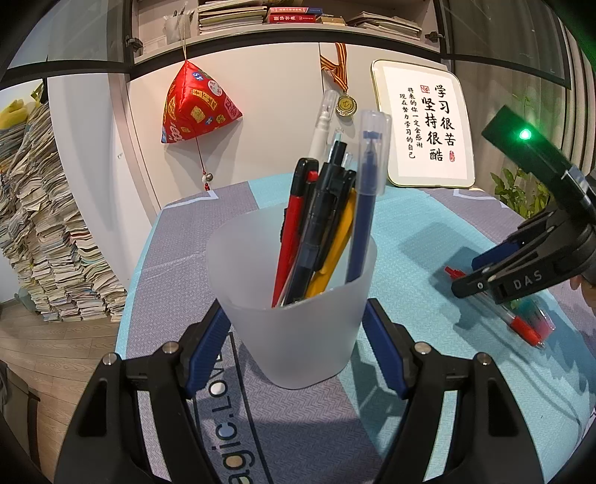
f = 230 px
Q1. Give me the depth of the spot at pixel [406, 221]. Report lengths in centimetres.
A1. 26.4 cm

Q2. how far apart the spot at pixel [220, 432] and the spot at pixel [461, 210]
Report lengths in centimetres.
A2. 38.0 cm

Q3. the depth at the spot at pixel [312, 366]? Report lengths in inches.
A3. 4.1 in

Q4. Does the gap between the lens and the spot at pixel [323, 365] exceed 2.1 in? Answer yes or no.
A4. yes

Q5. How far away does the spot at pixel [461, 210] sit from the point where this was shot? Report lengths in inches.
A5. 10.9 in

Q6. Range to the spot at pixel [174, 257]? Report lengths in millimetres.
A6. 244 mm

